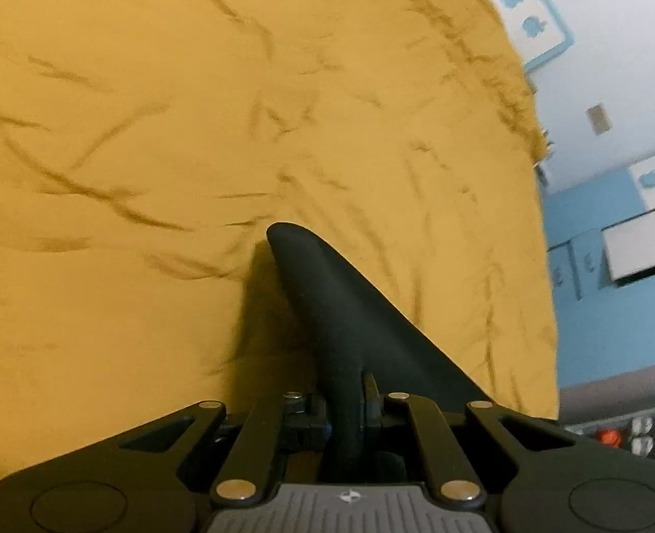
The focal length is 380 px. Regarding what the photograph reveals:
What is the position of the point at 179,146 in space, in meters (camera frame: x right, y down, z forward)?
(-0.108, -0.088, 0.251)

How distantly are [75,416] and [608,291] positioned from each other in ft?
6.072

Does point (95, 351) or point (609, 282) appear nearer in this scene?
point (95, 351)

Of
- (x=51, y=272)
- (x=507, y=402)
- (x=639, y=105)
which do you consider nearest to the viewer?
(x=51, y=272)

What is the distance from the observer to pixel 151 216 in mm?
221

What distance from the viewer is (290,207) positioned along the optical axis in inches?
11.99

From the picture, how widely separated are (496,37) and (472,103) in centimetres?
50.7

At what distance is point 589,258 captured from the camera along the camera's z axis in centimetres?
155.1

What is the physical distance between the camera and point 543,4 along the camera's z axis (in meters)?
1.191

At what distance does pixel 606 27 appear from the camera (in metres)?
1.157

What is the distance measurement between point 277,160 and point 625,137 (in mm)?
2174

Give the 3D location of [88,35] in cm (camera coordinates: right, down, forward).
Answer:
(-19.4, -18.7, 21.6)

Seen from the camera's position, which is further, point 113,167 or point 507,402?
point 507,402

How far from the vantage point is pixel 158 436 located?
3.12 inches

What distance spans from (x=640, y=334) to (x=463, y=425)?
1.636 m

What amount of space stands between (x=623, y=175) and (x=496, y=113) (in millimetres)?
1351

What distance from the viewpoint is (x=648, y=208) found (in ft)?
4.526

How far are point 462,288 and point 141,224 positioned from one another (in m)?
0.367

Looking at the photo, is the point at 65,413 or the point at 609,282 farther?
the point at 609,282

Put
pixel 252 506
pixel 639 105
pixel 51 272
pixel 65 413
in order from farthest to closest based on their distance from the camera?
pixel 639 105 → pixel 51 272 → pixel 65 413 → pixel 252 506

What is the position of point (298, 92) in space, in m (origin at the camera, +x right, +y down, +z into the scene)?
(-0.032, -0.183, 0.368)

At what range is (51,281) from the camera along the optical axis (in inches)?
6.40

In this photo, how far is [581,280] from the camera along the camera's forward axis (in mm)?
1531
